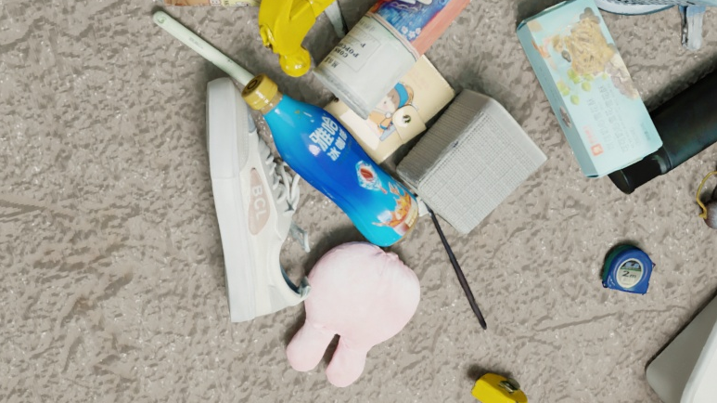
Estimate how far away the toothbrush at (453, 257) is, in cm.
92.2
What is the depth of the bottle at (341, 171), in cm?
82.1
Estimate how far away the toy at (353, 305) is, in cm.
88.6
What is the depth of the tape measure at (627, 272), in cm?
96.9
